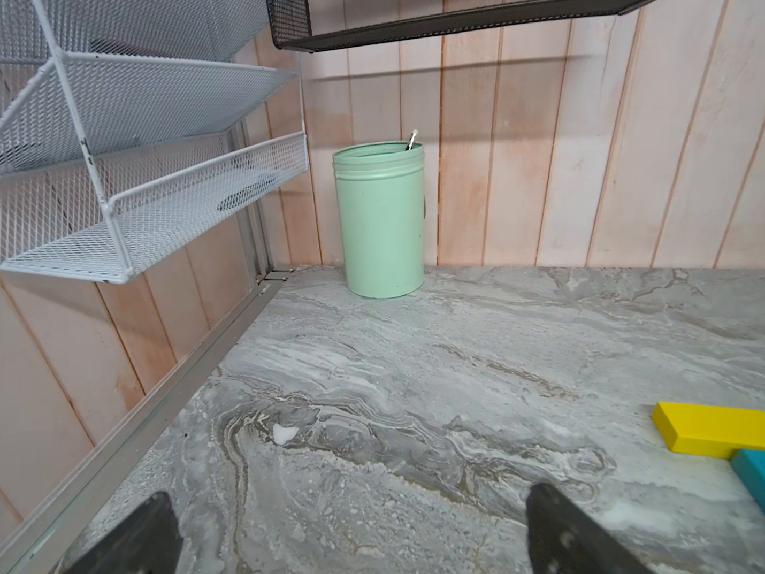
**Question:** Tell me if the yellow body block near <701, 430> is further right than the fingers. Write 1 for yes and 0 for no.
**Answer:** 1

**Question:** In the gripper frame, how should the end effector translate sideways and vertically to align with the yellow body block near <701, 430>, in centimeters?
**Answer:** right: 22.8 centimeters, then down: 9.0 centimeters

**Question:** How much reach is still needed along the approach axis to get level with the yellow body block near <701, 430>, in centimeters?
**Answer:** 10.9 centimeters

